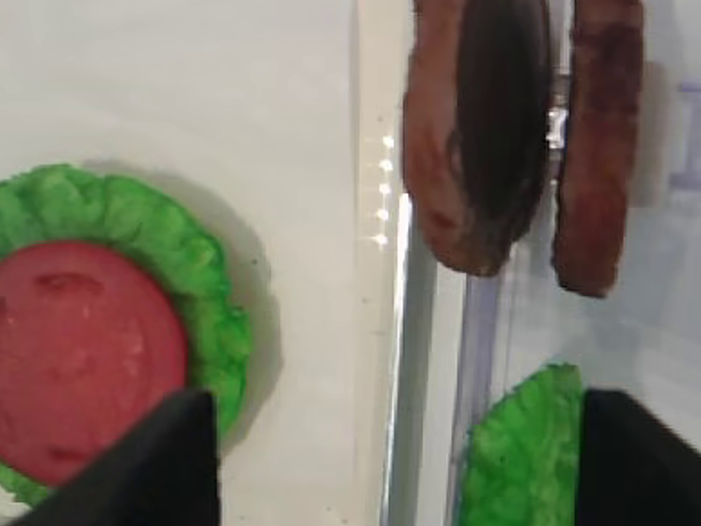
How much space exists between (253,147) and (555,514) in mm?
154

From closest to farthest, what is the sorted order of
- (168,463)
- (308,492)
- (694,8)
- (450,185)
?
1. (168,463)
2. (450,185)
3. (694,8)
4. (308,492)

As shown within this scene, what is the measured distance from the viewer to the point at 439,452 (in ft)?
1.002

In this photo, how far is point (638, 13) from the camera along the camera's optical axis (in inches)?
7.56

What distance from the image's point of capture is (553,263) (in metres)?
0.218

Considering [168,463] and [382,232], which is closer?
[168,463]

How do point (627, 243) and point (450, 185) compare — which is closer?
point (450, 185)

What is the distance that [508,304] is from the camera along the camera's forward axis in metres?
0.295

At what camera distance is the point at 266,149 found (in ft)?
0.991

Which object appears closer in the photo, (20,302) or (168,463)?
(168,463)

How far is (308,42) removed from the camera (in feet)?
0.967

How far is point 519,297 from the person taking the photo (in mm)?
294

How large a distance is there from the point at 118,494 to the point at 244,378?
0.201 m

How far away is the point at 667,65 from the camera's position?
10.83 inches

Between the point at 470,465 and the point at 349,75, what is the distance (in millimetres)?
136

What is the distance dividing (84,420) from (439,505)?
12.4 cm

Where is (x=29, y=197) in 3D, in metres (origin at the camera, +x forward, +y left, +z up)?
(0.299, 0.105, 0.021)

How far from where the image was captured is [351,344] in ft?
1.001

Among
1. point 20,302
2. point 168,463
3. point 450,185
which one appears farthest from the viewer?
point 20,302

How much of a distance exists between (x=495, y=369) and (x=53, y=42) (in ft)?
0.622

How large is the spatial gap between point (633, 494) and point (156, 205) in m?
0.220

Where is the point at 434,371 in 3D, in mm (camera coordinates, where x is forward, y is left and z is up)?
(303, -29, -37)

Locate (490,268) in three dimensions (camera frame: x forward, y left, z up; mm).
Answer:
(233, -37, -1)
